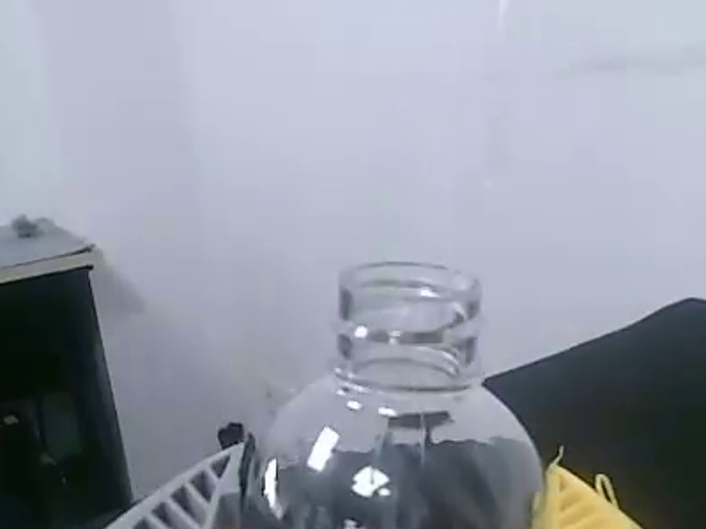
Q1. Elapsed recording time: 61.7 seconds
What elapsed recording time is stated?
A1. The stated elapsed recording time is 61.7 seconds.

Q2. How far is pixel (292, 352) from where the picture was taken? A rough figure will do.
A2. 131 centimetres

Q3. From where the camera stands, is the dark cabinet located at (2, 381) or the plain white wall located at (602, 114) closer?
A3. The plain white wall

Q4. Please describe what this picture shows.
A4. The picture shows a clear, open-topped bottle between a white slatted gripper finger and a yellow one, with a pale wall and dark furniture-like objects behind it.

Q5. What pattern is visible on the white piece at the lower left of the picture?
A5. The white piece has a row of slanted slots separated by ribs.

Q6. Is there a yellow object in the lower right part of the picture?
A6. Yes, a yellow object is visible in the lower right.

